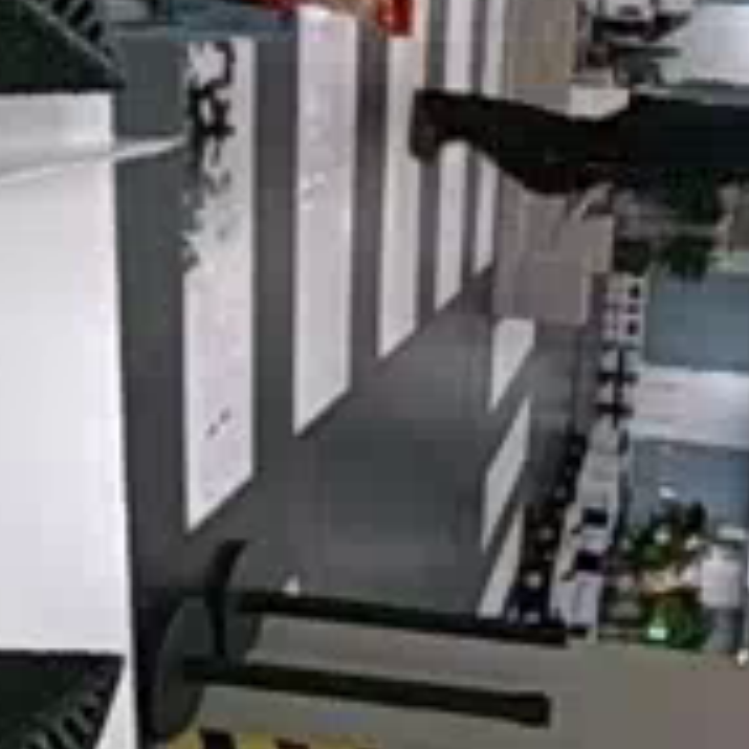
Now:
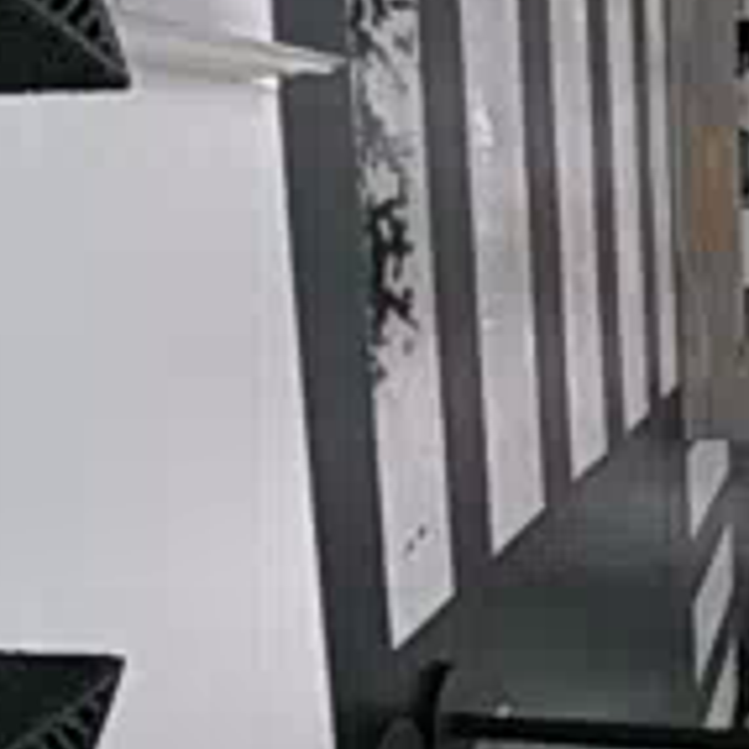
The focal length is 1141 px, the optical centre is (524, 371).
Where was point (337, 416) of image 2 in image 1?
[149, 303]
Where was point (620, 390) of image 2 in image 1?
[434, 269]
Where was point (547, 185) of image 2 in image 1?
[378, 57]
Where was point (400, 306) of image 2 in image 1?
[217, 191]
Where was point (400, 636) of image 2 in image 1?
[197, 516]
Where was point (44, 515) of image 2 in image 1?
out of view
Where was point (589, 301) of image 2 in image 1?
[410, 179]
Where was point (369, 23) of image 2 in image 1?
out of view
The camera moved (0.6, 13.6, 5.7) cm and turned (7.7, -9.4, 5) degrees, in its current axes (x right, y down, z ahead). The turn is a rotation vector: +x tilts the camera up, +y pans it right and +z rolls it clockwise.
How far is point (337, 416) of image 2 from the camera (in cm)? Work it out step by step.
Match in image 1: (149, 303)
Lens distortion: small
Corrected for the turn = (149, 303) rotated by (-7.7, 9.4, -5) degrees = (349, 480)
Shift in y = 480 - 416 = 64 px
Pixels from centre = 480 - 371 = 109 px
Depth = (focal length · move down - pixels from centre · move ahead) / shift = (1141 · 13.6 - 109 · 5.7) / 64 = (15517.6 - 621.3) / 64 = 14896.3 / 64 = 232.8 cm
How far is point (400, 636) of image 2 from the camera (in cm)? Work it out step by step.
Match in image 1: (197, 516)
Lens distortion: small
Corrected for the turn = (197, 516) rotated by (-7.7, 9.4, -5) degrees = (406, 688)
Shift in y = 688 - 636 = 52 px
Pixels from centre = 688 - 371 = 317 px
Depth = (focal length · move down - pixels from centre · move ahead) / shift = (1141 · 13.6 - 317 · 5.7) / 52 = (15517.6 - 1806.9) / 52 = 13710.7 / 52 = 263.7 cm
